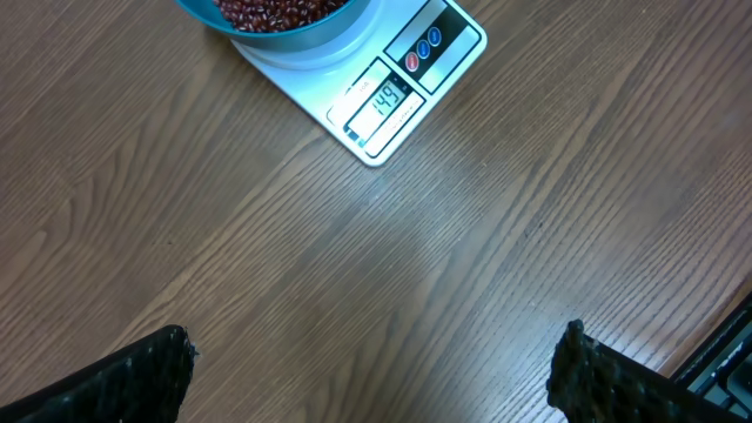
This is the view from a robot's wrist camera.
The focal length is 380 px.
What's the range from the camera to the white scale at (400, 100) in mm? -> 322 millimetres
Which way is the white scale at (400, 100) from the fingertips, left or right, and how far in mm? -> right: 19 millimetres
